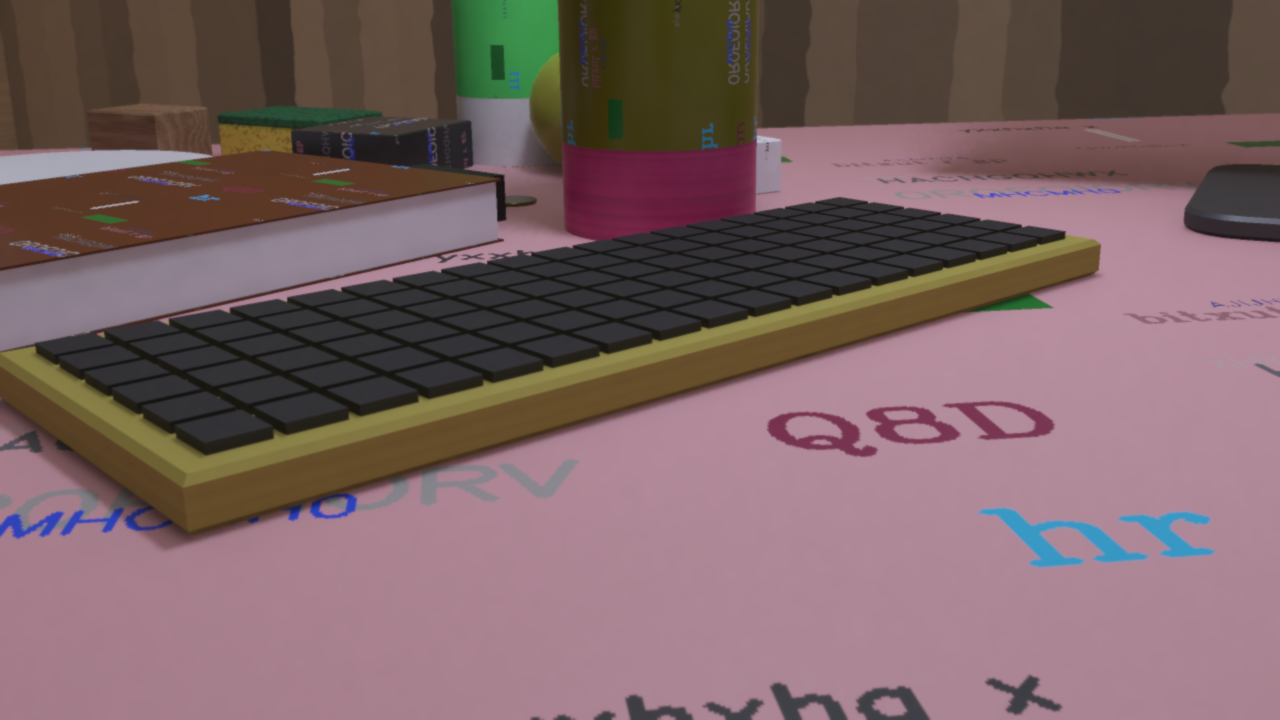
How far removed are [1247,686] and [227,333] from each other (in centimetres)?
27.4

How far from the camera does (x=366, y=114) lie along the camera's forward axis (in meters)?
0.829

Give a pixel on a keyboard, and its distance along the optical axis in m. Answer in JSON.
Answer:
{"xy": [502, 348], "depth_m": 0.366}

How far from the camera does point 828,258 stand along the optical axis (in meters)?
0.461

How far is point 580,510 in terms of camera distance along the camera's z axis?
29.4cm

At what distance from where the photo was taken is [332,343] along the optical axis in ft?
1.196

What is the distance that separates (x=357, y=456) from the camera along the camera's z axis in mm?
304

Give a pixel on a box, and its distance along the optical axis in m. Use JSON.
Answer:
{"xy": [390, 141], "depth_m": 0.731}

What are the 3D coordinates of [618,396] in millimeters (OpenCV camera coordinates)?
(-6, 10, 354)

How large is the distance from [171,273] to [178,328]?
0.081 m

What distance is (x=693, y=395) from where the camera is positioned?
1.219 ft

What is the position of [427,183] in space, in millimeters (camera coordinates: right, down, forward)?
(-90, -75, 566)

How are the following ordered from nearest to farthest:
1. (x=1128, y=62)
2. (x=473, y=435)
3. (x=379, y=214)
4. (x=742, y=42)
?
(x=473, y=435) < (x=379, y=214) < (x=742, y=42) < (x=1128, y=62)

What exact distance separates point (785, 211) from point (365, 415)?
0.277 meters

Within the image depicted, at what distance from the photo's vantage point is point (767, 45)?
3.012m

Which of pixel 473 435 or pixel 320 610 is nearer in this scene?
pixel 320 610

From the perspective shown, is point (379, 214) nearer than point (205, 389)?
No

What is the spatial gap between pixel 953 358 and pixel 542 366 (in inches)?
5.21

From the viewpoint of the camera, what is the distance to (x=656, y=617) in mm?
245
